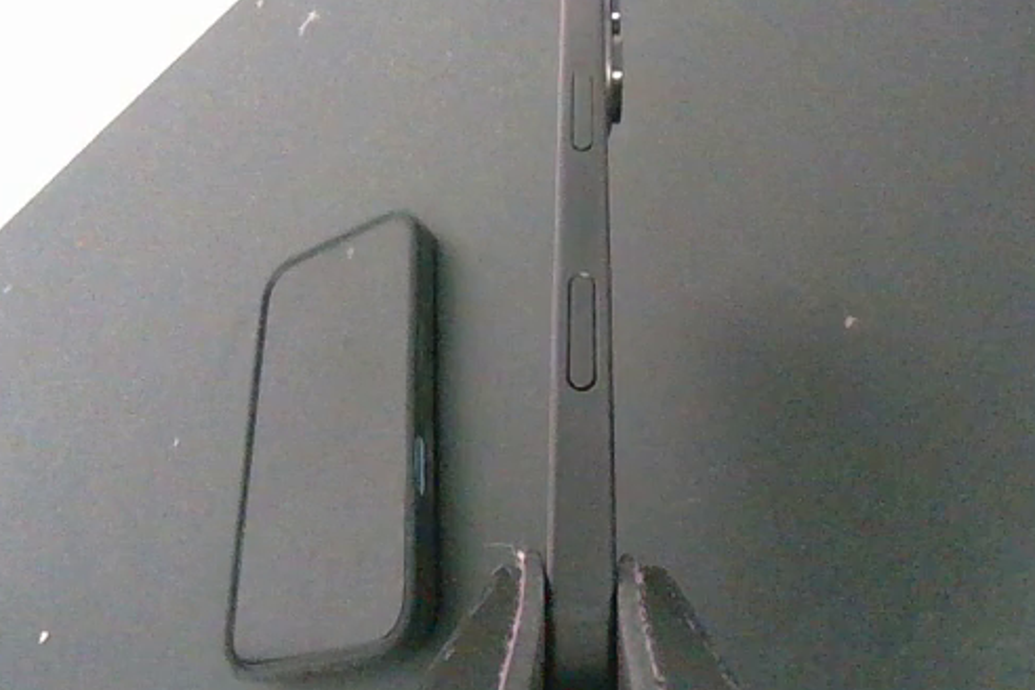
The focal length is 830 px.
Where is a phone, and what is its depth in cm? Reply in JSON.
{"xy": [333, 590], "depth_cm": 24.1}
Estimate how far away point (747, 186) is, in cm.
23.8
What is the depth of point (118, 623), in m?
0.300
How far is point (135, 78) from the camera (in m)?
0.477
